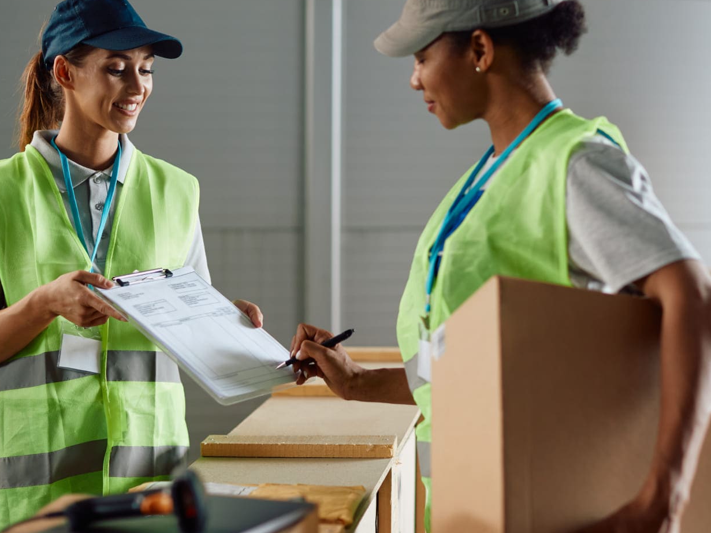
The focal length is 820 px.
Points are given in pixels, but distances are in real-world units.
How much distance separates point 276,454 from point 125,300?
505mm

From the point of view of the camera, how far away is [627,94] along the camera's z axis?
4.14 m

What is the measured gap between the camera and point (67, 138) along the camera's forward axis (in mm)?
1754

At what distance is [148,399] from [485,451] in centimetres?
90

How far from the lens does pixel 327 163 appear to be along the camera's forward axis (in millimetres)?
3982

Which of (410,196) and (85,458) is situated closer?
(85,458)

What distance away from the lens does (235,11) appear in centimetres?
390

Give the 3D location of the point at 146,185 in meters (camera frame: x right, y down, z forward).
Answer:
(-0.44, -0.17, 1.78)

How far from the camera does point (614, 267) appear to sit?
99cm

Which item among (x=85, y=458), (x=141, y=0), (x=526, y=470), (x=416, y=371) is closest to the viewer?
(x=526, y=470)

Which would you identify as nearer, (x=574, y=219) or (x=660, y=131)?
(x=574, y=219)

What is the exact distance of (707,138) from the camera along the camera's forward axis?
423 centimetres

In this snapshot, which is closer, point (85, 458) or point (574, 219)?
point (574, 219)

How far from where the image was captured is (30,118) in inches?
73.2

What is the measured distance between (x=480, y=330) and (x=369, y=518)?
2.53 feet

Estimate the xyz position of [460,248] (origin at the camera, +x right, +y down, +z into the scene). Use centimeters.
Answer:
(15, -3, 117)

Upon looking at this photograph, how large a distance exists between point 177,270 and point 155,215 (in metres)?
0.16

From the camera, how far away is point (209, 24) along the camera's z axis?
12.8 feet

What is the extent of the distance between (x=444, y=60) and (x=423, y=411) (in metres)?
0.54

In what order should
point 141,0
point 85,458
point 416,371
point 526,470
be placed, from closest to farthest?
point 526,470 < point 416,371 < point 85,458 < point 141,0

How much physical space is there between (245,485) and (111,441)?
12.3 inches

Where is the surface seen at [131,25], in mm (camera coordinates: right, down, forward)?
(-448, -485, 1681)

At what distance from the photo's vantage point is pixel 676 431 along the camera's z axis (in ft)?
2.99
